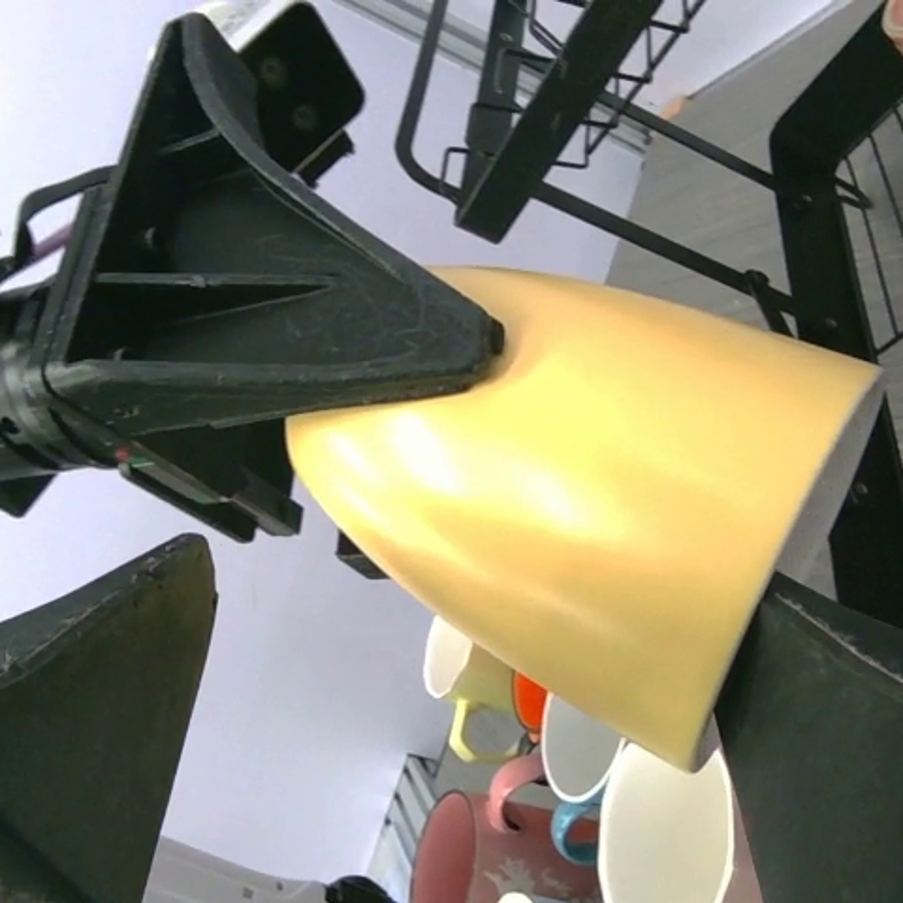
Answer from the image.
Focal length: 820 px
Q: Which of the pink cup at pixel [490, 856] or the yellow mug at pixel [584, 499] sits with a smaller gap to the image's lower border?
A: The pink cup
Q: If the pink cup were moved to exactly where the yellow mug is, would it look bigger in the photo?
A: Yes
